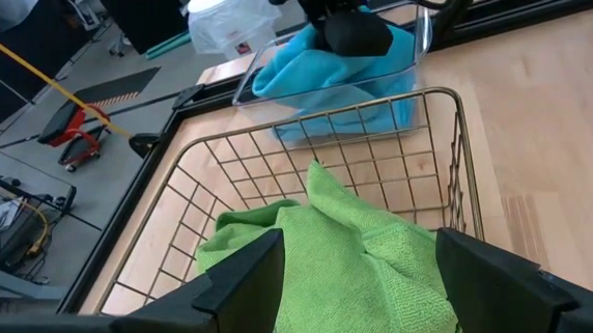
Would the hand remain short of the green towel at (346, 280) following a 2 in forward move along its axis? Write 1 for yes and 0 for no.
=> 1
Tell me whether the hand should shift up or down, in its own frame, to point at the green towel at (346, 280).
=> down
